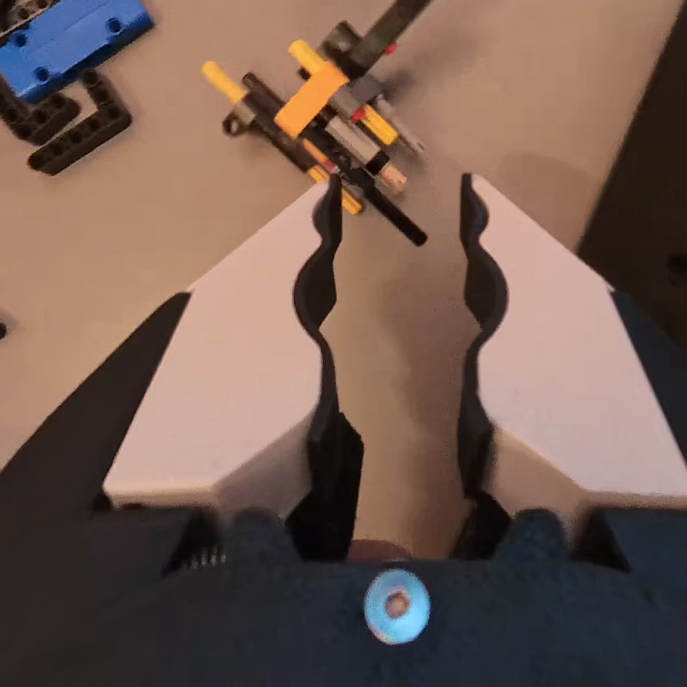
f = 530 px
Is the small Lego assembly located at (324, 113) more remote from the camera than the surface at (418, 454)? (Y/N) N
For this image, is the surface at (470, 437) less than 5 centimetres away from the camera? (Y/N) N
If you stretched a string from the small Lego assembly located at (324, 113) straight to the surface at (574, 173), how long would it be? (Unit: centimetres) about 9.2 centimetres
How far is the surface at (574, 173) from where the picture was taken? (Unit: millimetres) about 175 millimetres
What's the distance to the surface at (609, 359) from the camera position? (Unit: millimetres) about 78 millimetres
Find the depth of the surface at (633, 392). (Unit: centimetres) about 7.3 centimetres
